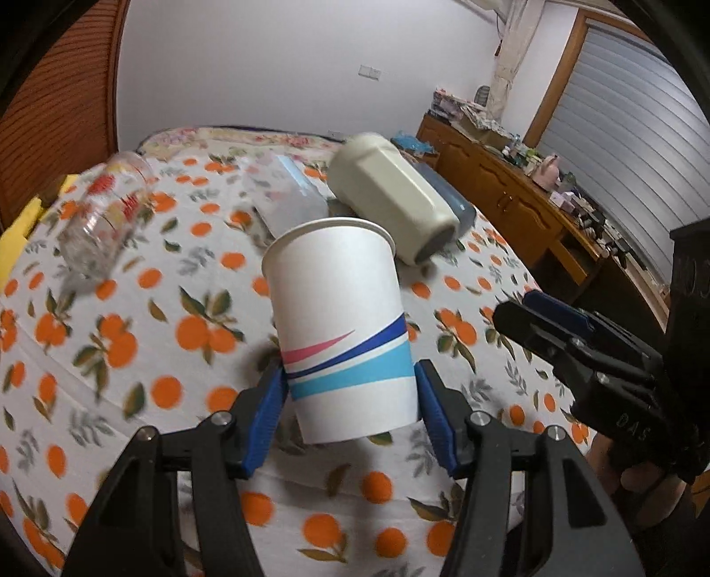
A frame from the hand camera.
**Question:** Find the depth of the point at (481, 248). [millimetres] Reply in plain English.
**Answer:** Looks like 364 mm.

**Question:** Estimate the distance that separates the point at (363, 464) and the striped paper cup located at (342, 329). [millimetres] Reply in plain English.
**Answer:** 97 mm

**Question:** In this picture, how far from the camera is the point at (393, 182)? [millimetres] Reply in plain English.
**Answer:** 240 mm or so.

**Question:** i need the depth for the striped paper cup located at (342, 329)
[millimetres] Reply in plain English.
**Answer:** Depth: 95 mm.

**Question:** Where along the depth axis is the point at (532, 231), counting from the camera? [millimetres] Reply in plain English.
**Answer:** About 1214 mm from the camera.

**Question:** Between the point at (292, 495) and the point at (492, 337), how much farther out is the latter? [millimetres] Reply in plain English.
**Answer:** It's 131 mm deeper.

**Question:** From the camera, how far is the point at (363, 464)? [millimetres] Reply in plain English.
**Answer:** Approximately 137 mm.

